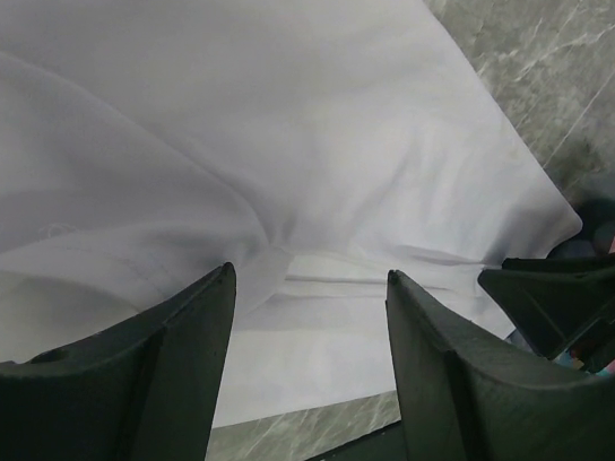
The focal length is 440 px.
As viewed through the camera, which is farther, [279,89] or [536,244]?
[536,244]

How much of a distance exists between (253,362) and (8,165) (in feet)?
0.50

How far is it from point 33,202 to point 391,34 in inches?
5.88

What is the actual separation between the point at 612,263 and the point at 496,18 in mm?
198

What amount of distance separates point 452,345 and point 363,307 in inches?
7.73

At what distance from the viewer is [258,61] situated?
0.513 feet

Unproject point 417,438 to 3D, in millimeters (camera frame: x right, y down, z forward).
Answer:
(25, 48, 101)

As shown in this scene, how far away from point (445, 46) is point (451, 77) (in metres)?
0.02

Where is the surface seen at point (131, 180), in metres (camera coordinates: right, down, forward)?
(-0.059, -0.017, 0.150)

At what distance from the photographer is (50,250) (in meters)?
0.14

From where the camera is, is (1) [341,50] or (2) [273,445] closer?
(1) [341,50]

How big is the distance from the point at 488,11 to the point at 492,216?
0.15m

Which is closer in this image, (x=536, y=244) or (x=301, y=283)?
(x=301, y=283)

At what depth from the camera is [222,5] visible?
0.459 ft

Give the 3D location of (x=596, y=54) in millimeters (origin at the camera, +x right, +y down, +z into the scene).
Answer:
(212, -129, 311)

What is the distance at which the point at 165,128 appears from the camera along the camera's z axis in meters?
0.15

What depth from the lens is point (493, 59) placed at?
238 mm

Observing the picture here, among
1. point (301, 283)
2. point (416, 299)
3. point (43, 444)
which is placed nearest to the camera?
point (43, 444)

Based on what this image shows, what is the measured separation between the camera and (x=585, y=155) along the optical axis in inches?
15.35

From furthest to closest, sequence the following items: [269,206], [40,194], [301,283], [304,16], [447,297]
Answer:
[447,297], [301,283], [269,206], [304,16], [40,194]

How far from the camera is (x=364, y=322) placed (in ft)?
0.94

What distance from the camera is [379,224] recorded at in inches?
9.64

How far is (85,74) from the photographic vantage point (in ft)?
0.42
